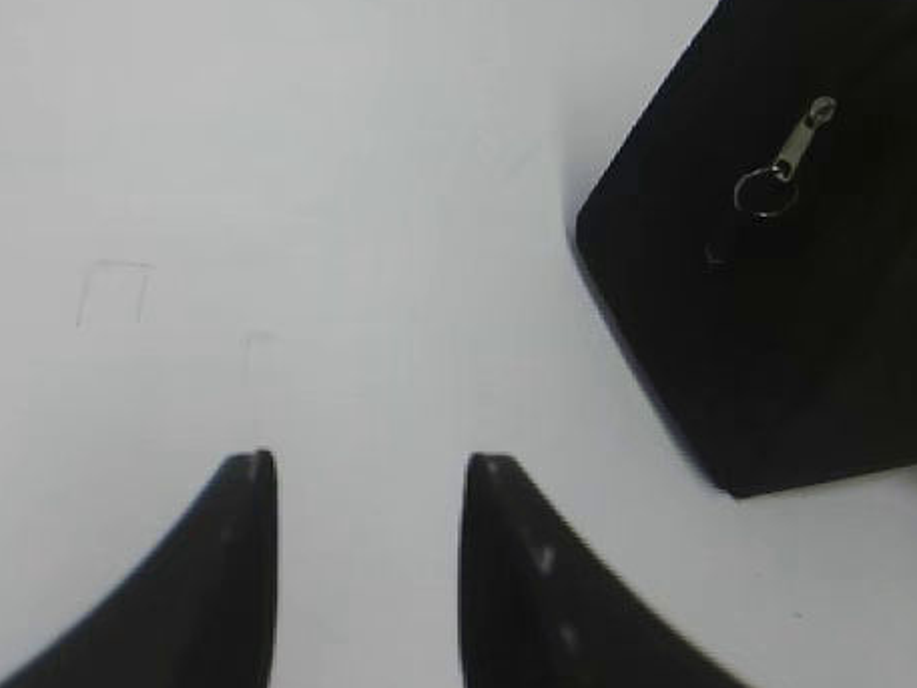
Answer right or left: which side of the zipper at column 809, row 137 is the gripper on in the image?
left

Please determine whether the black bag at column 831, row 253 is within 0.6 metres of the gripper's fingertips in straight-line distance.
yes

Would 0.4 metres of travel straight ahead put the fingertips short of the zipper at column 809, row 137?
no

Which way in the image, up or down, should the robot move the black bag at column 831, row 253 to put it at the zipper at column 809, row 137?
up

